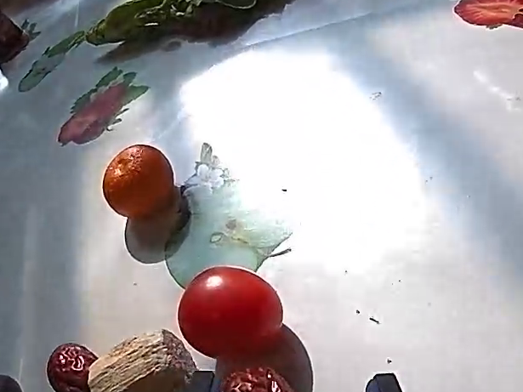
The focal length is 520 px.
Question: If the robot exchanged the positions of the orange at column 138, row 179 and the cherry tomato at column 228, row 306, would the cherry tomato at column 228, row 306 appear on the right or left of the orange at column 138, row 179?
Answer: left

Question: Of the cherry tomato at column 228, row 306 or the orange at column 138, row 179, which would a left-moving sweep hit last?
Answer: the orange

